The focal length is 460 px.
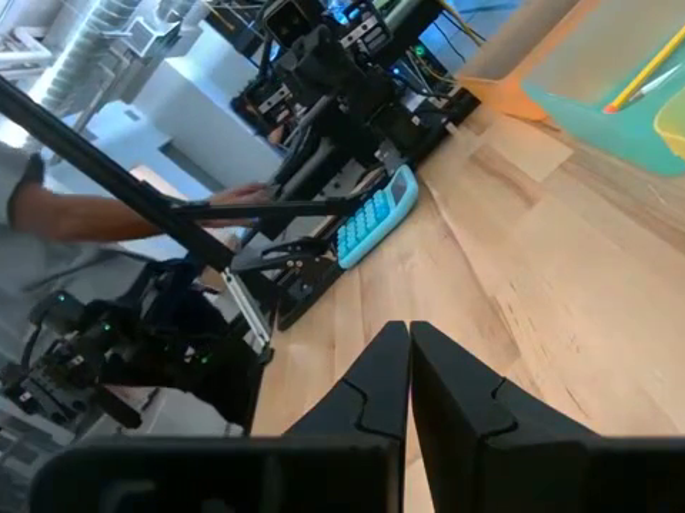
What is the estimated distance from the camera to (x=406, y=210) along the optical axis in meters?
0.615

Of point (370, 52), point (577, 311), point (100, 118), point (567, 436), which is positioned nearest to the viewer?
point (567, 436)

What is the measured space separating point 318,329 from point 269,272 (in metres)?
0.185

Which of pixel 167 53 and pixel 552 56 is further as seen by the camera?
pixel 167 53

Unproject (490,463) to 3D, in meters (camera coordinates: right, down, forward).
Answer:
(0.019, 0.026, 0.058)

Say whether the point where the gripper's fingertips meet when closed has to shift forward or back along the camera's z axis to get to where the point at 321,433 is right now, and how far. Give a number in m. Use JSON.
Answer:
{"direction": "back", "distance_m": 0.051}

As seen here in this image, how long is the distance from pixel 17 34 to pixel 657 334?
377.9 cm

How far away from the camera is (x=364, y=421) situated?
0.060 m

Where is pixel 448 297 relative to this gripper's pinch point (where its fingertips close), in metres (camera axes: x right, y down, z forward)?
(0.080, 0.018, 0.309)

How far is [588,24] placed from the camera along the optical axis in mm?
429

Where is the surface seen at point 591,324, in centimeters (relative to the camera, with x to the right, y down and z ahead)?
(15.2, 4.1, 27.3)

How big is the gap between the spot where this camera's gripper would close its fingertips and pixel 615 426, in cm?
17.8

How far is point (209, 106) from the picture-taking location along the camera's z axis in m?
3.882

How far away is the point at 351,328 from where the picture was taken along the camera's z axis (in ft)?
1.743

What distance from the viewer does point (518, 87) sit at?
0.487 metres

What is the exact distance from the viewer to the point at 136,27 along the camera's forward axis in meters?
3.254

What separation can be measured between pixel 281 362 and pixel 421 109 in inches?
17.25

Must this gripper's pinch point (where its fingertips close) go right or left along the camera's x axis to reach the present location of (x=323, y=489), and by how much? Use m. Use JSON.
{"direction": "left", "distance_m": 0.019}

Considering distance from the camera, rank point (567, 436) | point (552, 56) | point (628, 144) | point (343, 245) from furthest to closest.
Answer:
point (343, 245) → point (552, 56) → point (628, 144) → point (567, 436)

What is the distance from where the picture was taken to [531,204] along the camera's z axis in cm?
40.8

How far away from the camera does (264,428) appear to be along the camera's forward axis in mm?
538

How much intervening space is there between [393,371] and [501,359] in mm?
263

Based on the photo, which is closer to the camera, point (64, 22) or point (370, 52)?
point (370, 52)

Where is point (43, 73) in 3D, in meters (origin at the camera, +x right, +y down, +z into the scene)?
(-1.930, -1.187, 3.103)

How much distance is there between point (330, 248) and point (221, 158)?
11.598ft

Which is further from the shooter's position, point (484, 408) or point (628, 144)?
point (628, 144)

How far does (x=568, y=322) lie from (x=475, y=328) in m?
0.082
